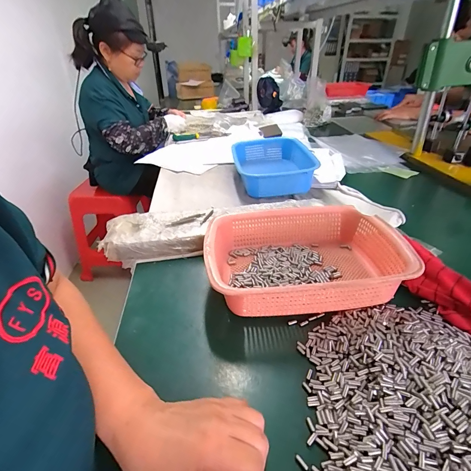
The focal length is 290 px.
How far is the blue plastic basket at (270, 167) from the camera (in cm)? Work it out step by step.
Edges: (234, 165), (320, 165)
Physical size ≈ 24.3 cm
Size in pixels = 320 - 234 = 86 px
Distance = focal length × physical size / size in pixels = 290 × 24.3 / 86 = 81.9 cm
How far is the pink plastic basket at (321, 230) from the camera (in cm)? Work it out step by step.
Edges: (205, 268), (416, 252)
Physical size ≈ 34.2 cm
Size in pixels = √((416 - 205)² + (268 - 252)²) = 212 px
Distance = focal length × physical size / size in pixels = 290 × 34.2 / 212 = 46.8 cm
